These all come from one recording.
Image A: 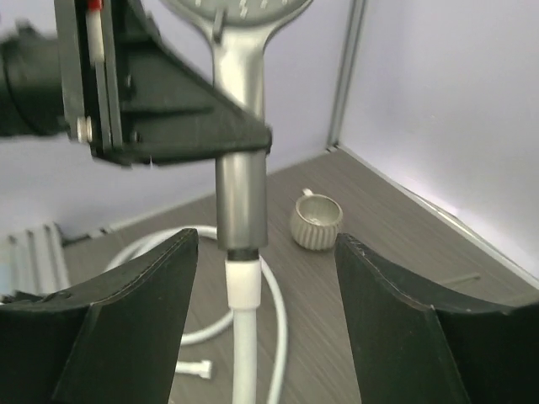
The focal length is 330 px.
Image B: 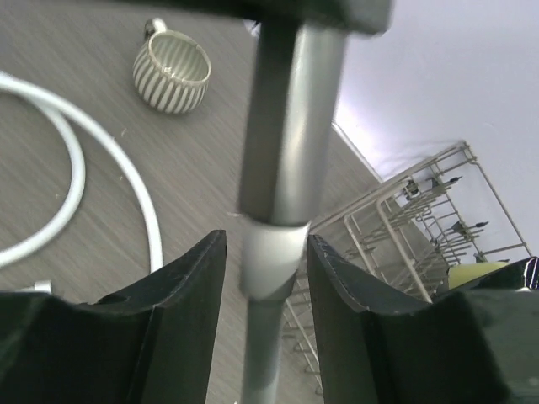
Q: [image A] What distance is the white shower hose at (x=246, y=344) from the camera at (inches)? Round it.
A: I'd say 8 inches.
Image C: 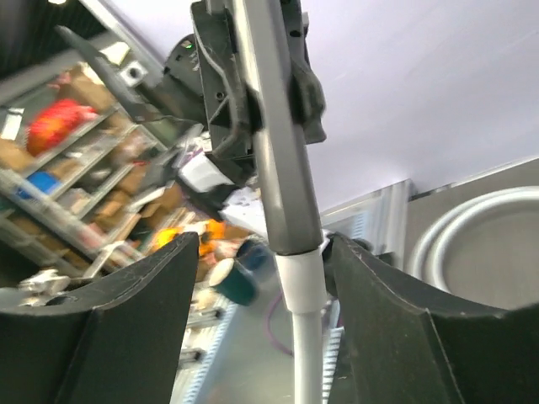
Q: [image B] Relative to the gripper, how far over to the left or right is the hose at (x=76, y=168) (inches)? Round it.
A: It's 9 inches left.
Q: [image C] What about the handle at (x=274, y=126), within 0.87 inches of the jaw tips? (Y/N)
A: N
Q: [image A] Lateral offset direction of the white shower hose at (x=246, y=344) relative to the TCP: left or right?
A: I'm going with left.
